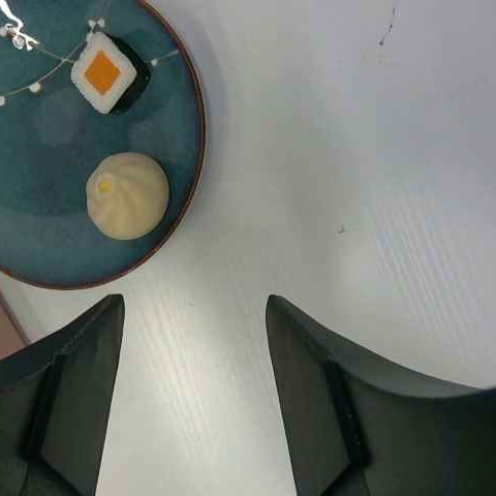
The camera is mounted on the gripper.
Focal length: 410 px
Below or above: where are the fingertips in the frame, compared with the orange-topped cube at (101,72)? Below
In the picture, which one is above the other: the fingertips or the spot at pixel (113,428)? The fingertips
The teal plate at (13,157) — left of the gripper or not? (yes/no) Yes
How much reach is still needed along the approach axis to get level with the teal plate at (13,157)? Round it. 18 cm
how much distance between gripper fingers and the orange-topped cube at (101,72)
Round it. 19 cm
